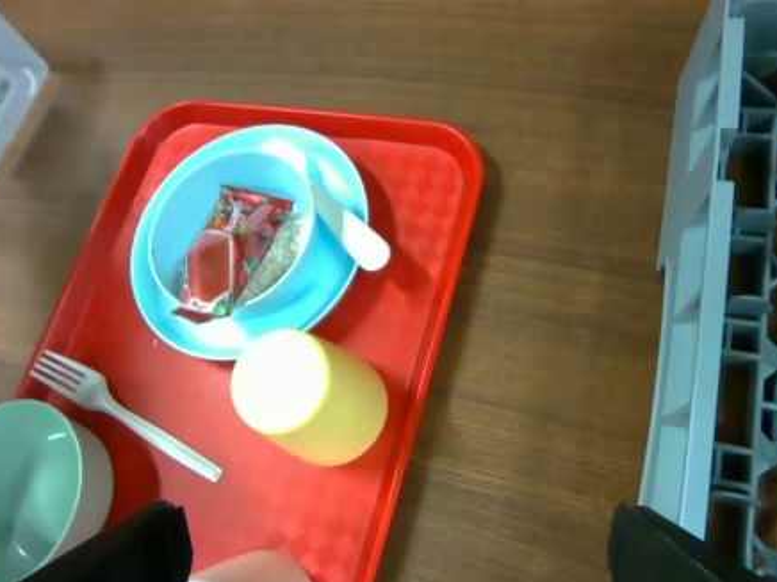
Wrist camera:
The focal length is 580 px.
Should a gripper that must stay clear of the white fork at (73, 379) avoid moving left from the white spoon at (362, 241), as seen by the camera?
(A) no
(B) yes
B
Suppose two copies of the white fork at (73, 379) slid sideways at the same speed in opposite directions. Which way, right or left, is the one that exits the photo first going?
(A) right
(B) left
B
